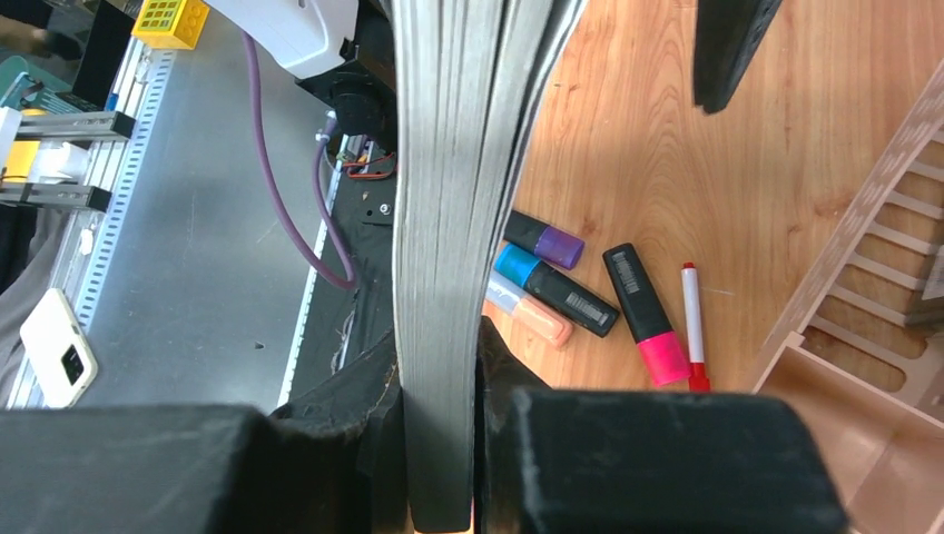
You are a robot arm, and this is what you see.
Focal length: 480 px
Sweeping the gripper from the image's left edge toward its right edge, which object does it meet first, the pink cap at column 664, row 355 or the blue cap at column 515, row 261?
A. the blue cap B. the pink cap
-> A
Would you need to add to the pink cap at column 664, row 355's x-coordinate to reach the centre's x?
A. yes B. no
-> B
